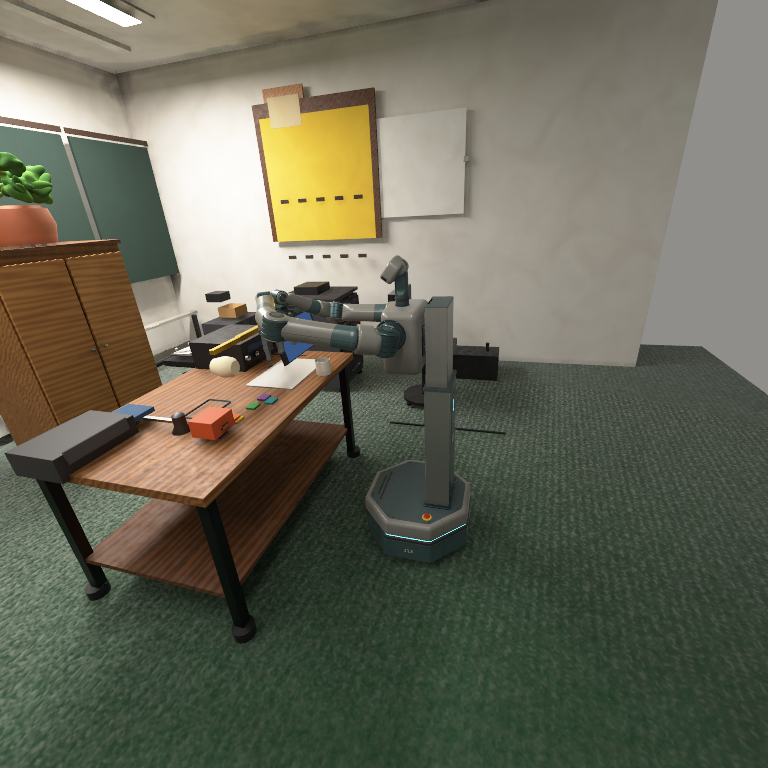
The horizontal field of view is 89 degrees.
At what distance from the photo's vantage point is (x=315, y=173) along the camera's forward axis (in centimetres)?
417.0

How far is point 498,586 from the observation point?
1.863m

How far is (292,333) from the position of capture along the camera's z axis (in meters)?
1.461

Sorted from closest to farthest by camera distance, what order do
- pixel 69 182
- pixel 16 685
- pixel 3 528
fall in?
pixel 16 685 → pixel 3 528 → pixel 69 182

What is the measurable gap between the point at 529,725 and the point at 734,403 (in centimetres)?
334.9

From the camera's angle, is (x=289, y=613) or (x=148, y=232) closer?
(x=289, y=613)

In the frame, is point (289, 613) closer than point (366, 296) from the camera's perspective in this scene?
Yes

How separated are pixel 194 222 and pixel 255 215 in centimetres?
89.3

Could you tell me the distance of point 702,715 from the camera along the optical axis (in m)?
1.362

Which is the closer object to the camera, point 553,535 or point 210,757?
point 210,757

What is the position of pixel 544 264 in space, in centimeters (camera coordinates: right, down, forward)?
(165.1, -122.9, 399.4)

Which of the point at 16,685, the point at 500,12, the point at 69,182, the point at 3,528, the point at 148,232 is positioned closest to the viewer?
the point at 16,685

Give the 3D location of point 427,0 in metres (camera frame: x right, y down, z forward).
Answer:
(0.363, -3.200, 3.240)

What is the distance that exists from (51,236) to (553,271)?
4.249 metres

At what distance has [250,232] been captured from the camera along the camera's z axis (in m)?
4.741

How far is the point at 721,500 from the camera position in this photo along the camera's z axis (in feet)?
7.549

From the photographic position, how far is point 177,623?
177.8 cm

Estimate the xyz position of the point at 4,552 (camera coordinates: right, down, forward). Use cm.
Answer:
(-217.9, 96.7, 222.9)

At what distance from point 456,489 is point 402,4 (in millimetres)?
3963

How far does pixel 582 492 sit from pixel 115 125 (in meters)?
6.001

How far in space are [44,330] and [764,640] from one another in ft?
13.608

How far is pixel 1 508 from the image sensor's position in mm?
2586

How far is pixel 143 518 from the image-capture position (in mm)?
2070
